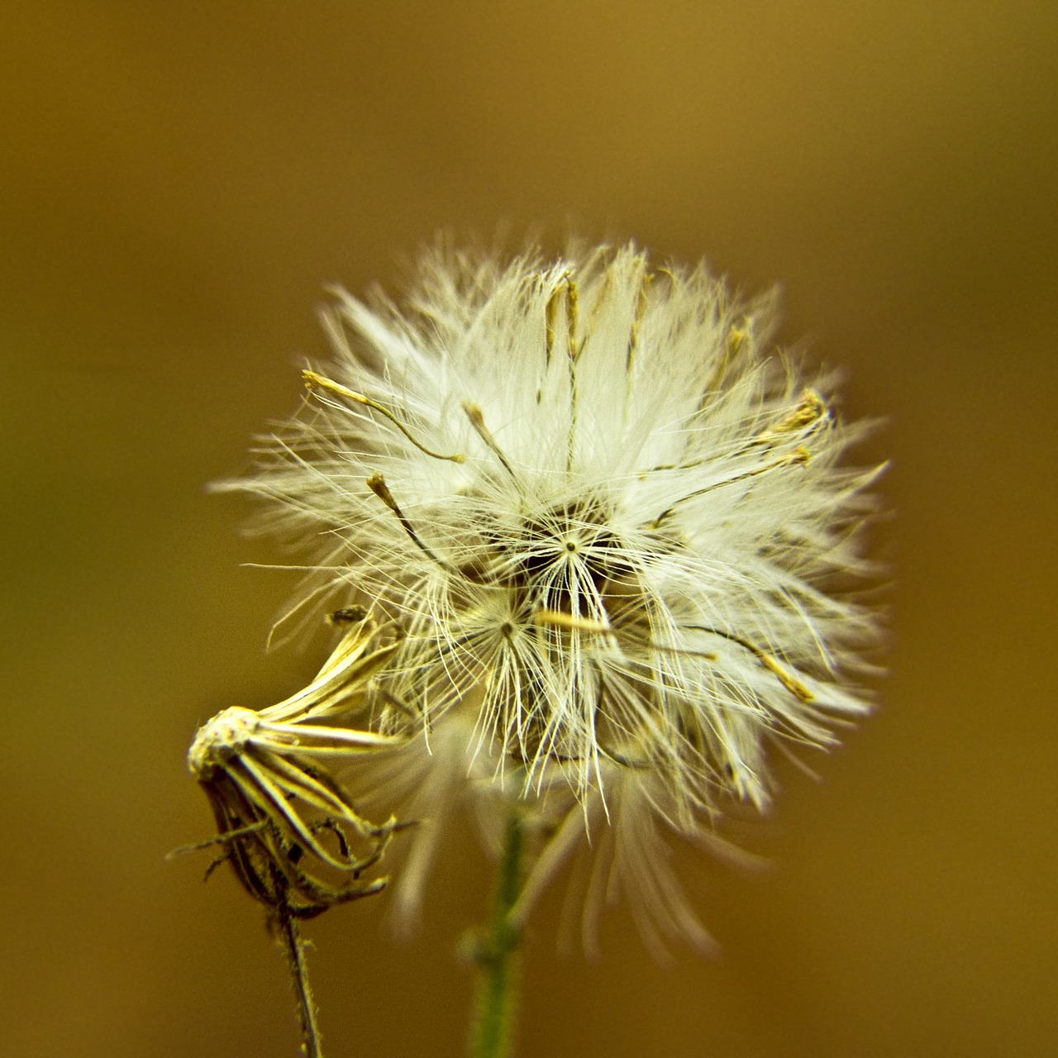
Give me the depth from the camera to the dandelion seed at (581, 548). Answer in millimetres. approximately 46 millimetres
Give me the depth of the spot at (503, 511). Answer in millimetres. approximately 46 millimetres
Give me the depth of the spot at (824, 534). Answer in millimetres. approximately 51 millimetres
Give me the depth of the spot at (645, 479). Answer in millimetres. approximately 46 millimetres
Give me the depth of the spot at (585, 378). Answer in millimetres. approximately 47 millimetres
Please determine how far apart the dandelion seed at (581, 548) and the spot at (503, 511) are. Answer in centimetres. approximately 0.3 centimetres
